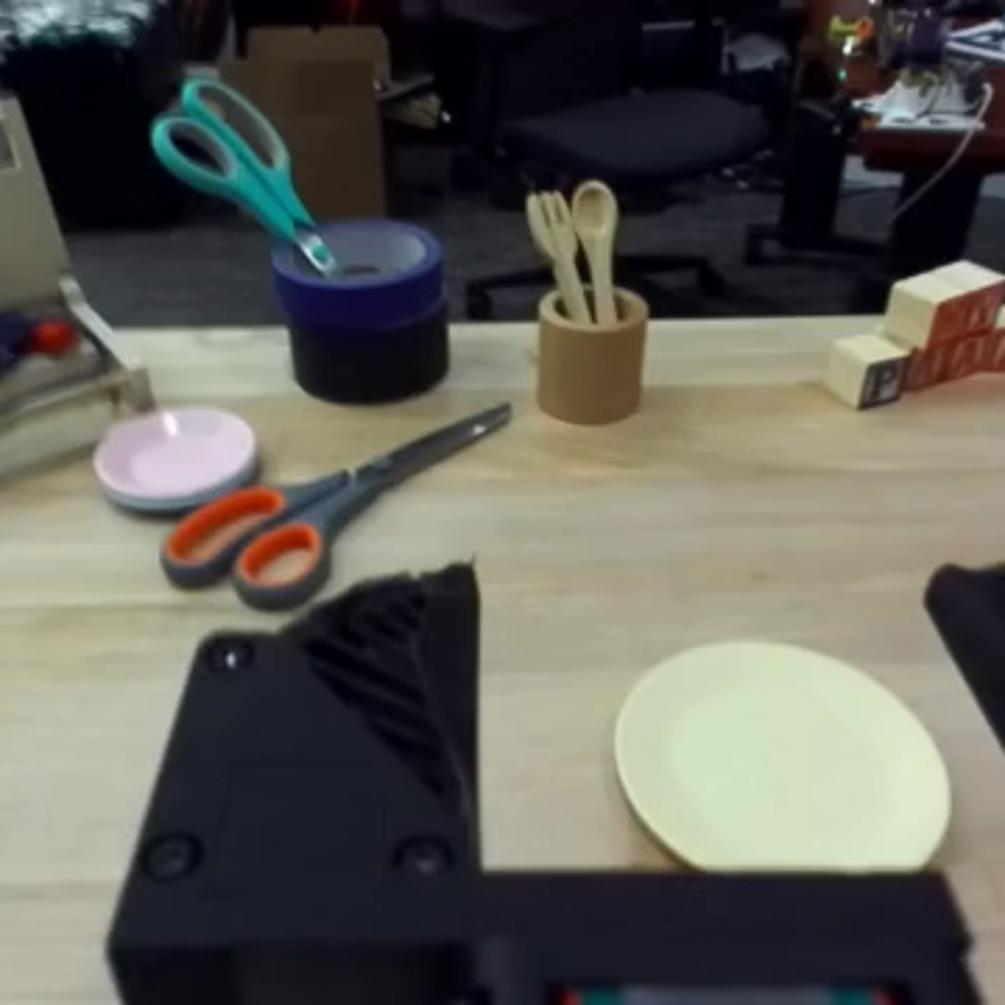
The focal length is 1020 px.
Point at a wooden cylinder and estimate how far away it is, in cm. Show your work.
Position in the image: (590, 353)
Edges: (541, 355), (644, 358)
Span in pixels = √((644 - 541)² + (358 - 355)²) = 103 px
Real span ≈ 5.6 cm
Depth = focal length × real span / span in pixels = 1020 × 5.6 / 103 = 55.5 cm
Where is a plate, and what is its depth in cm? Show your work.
Position in the image: (783, 771)
Edges: (615, 756), (939, 756)
Span in pixels = 939 - 615 = 324 px
Real span ≈ 11.7 cm
Depth = focal length × real span / span in pixels = 1020 × 11.7 / 324 = 36.8 cm
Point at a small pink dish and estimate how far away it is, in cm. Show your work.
Position in the image: (168, 459)
Edges: (96, 456), (255, 456)
Span in pixels = 255 - 96 = 159 px
Real span ≈ 8.0 cm
Depth = focal length × real span / span in pixels = 1020 × 8.0 / 159 = 51.3 cm
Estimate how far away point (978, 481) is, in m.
0.511
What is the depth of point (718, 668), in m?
0.409
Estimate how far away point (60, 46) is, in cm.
283.7
